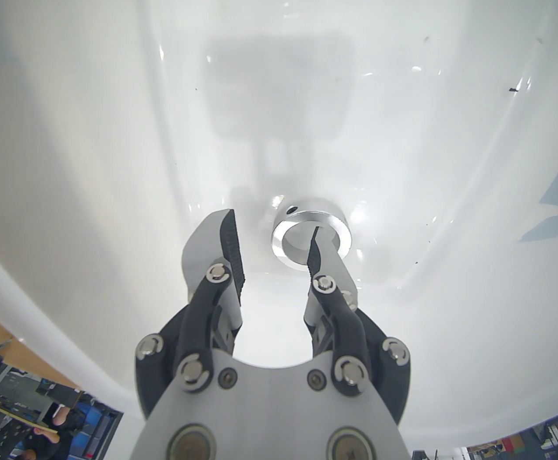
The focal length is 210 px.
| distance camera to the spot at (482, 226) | 5.3 inches. |
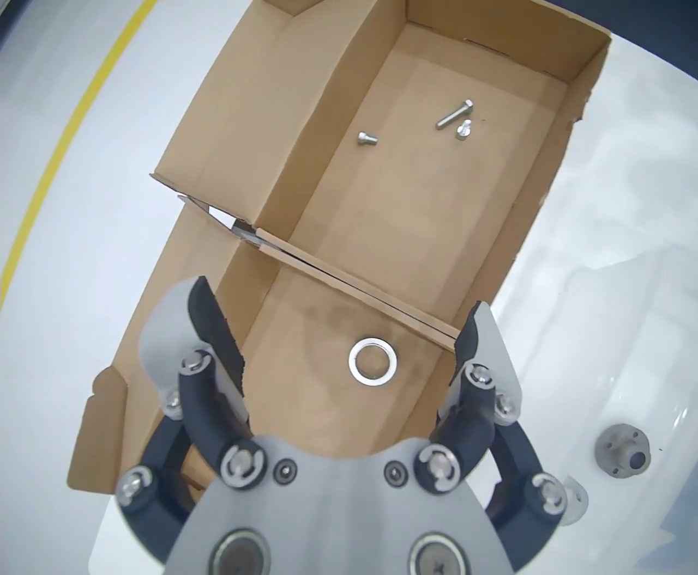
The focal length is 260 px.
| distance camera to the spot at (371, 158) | 11.5 inches. |
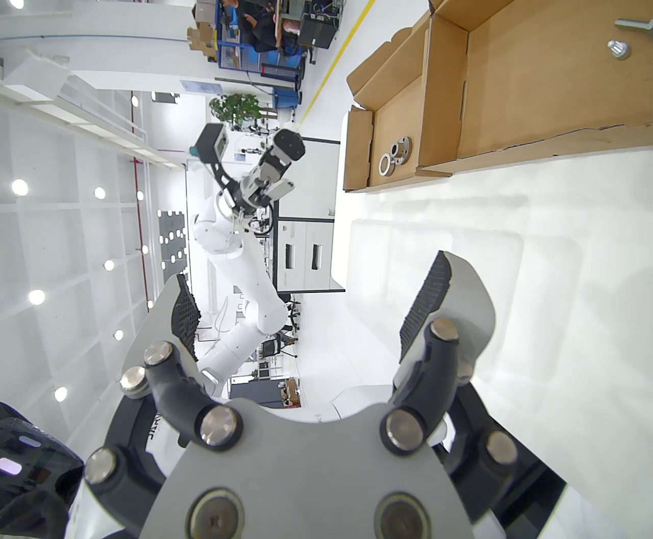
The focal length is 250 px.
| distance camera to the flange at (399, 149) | 19.3 inches. |
